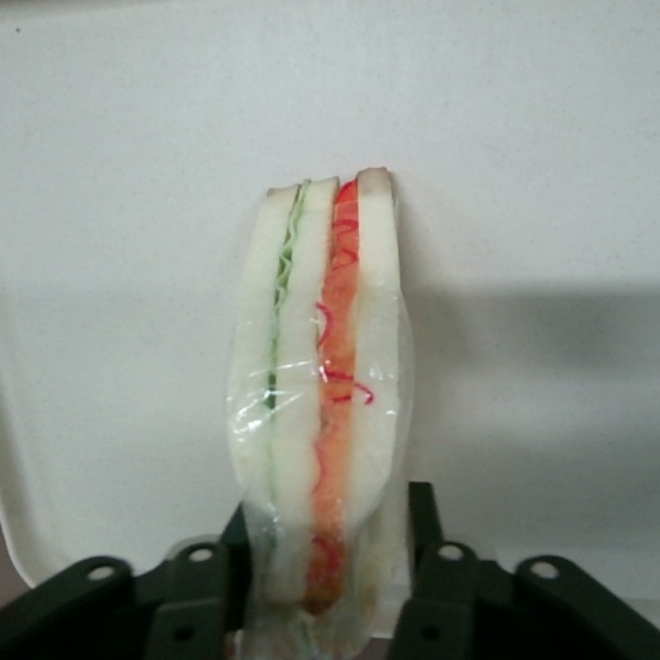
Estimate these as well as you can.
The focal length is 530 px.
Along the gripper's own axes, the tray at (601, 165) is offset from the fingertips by 8.7 centimeters right, 10.7 centimeters up and 3.6 centimeters forward.
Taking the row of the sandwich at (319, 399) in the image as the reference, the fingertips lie below it.
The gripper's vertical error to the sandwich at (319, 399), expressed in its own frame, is 4.1 centimeters up.
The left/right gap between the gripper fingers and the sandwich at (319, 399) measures 0.4 centimeters left.
